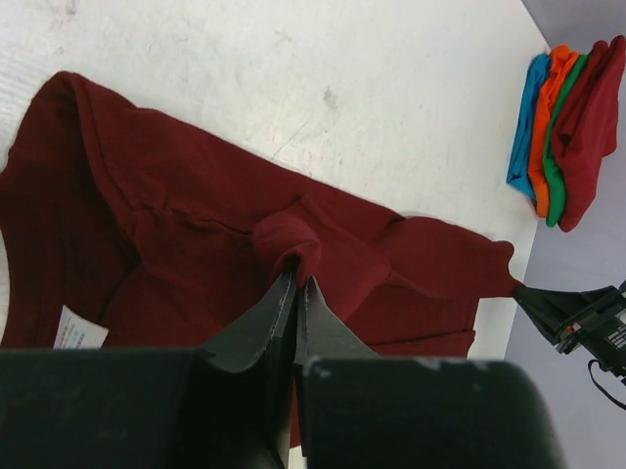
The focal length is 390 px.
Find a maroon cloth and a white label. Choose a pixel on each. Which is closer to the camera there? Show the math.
Maroon cloth: at (585, 126), depth ≈ 54.1 cm
White label: at (76, 332), depth ≈ 21.6 cm
Comparison: 21.6 < 54.1
Closer: white label
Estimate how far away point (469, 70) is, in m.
0.477
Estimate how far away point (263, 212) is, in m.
0.298
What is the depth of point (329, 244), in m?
0.357
